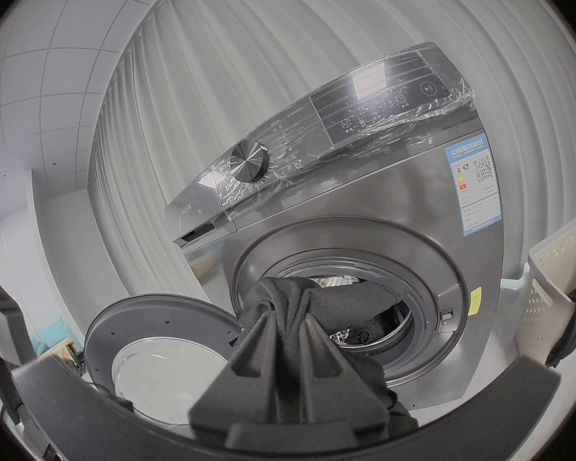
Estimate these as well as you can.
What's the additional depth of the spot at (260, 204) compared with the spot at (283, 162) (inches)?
1.5
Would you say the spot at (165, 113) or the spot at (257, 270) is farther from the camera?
spot at (165, 113)
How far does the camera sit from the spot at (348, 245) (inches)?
9.1
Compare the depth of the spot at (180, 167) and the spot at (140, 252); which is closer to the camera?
spot at (180, 167)
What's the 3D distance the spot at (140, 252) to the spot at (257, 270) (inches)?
75.5
